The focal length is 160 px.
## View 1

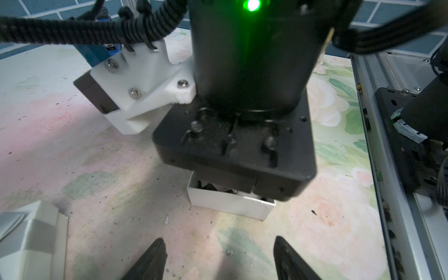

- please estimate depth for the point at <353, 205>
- Approximately 154 millimetres
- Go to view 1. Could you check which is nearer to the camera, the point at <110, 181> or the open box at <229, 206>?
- The open box at <229, 206>
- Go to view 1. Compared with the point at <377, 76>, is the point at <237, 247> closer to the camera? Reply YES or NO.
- YES
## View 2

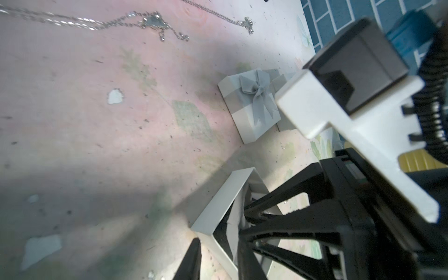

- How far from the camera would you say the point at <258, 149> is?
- Approximately 207 millimetres
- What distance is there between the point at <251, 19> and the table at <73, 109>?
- Approximately 275 millimetres
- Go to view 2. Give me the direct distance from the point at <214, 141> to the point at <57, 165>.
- Approximately 116 millimetres
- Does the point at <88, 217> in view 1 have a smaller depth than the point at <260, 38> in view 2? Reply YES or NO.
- YES
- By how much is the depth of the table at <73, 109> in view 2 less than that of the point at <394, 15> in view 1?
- 243 millimetres
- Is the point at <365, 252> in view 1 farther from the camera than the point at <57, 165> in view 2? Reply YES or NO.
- YES
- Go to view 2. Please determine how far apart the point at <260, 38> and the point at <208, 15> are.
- Approximately 109 millimetres
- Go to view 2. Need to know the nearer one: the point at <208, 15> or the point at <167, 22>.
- The point at <167, 22>
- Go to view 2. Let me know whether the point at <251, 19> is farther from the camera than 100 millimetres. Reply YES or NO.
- YES
